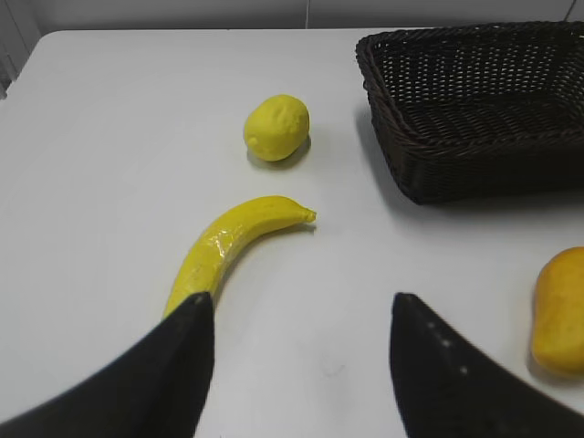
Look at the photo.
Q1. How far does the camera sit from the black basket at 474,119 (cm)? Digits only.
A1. 54.3

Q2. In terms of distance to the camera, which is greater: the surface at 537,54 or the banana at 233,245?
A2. surface at 537,54

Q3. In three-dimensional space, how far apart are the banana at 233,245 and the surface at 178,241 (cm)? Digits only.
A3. 6.8

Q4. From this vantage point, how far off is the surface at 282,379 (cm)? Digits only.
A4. 34.2

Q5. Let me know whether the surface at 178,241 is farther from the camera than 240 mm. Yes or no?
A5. yes

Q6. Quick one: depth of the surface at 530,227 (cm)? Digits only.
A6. 44.5

